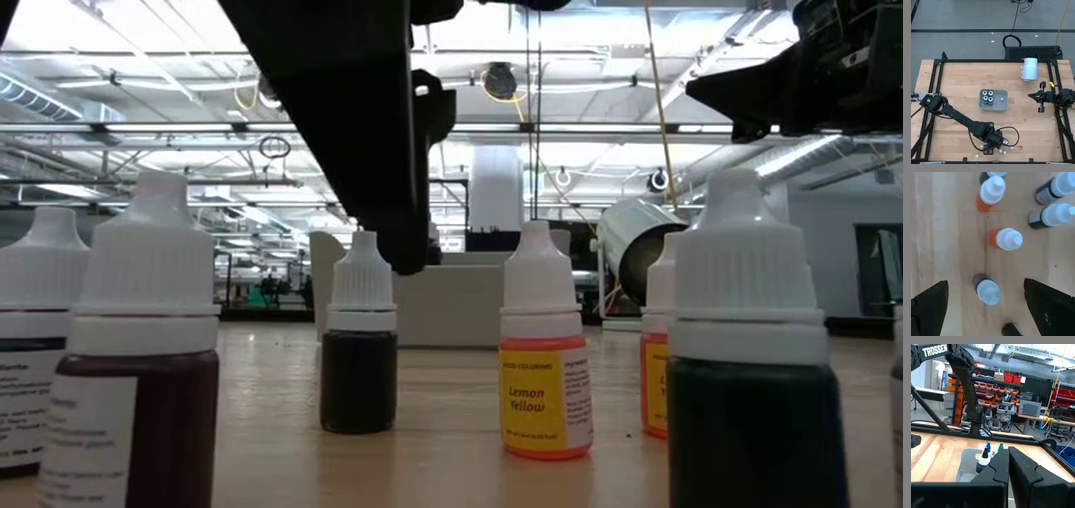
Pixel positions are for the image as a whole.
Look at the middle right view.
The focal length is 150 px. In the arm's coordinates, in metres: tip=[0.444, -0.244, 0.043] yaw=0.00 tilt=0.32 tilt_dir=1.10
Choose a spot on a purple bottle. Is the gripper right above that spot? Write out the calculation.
Purple bottle: at (987, 289)
Spot straight below the gripper: (980, 278)
Error right in the picture: about 0.002 m
Error up in the picture: about -0.006 m
Picture right, in the arm's axes = (cos(yaw), sin(yaw)) = (cos(0.00), sin(0.00)) = (1.000, 0.000)
Picture up, in the arm's axes = (-sin(yaw), cos(yaw)) = (0.000, 1.000)
Move = error right * picture right + error up * picture up = 0.002 * (1.000, 0.000) + (-0.006) * (0.000, 1.000) = (0.002, -0.006) m
Target = tip + move = (0.444, -0.244) + (0.002, -0.006) = (0.446, -0.250) m
Distance to move = sqrt(0.002^2 + (-0.006)^2) = 0.006 m
Lined up (within 0.02 m)? 0.006 < 0.02, so yes
